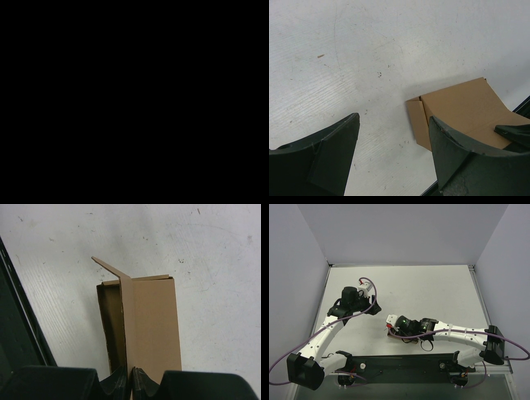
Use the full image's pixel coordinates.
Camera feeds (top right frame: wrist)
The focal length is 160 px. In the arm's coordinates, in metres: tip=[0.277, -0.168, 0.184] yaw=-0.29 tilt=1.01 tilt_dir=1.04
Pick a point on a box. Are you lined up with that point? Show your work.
Box: pixel (461, 108)
Going straight down, the gripper lands at: (366, 115)
Offset right in the image ≈ 0.149 m
Offset up in the image ≈ 0.012 m
Image right, in the arm's axes = (cos(yaw), sin(yaw)) = (cos(-0.29), sin(-0.29)) = (0.958, -0.286)
Image up, in the arm's axes = (-sin(yaw), cos(yaw)) = (0.286, 0.958)
Move = offset right * image right + offset up * image up = 0.149 * (0.958, -0.286) + 0.012 * (0.286, 0.958) = (0.146, -0.031) m
Goal = tip + move = (0.277, -0.168) + (0.146, -0.031) = (0.423, -0.199) m
Length of the move = sqrt(0.146^2 + (-0.031)^2) = 0.149 m
Lined up (within 0.02 m)? 0.149 >= 0.02, so no
